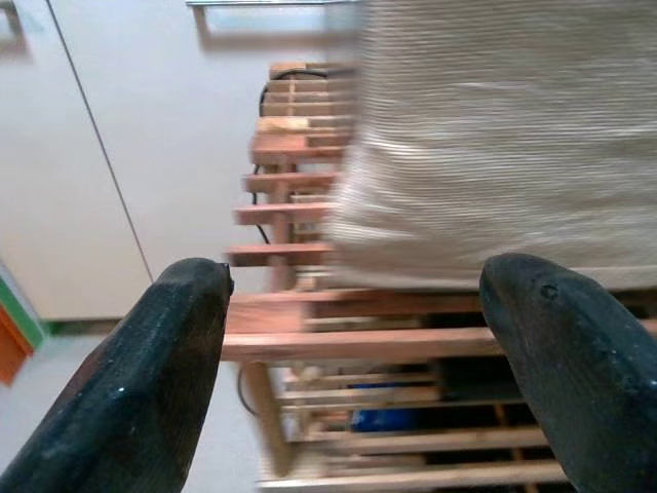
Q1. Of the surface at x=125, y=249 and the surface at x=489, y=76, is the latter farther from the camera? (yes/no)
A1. No.

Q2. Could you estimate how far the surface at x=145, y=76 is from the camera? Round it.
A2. 58 centimetres.

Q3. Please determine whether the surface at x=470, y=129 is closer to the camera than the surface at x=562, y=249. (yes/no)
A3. Yes.

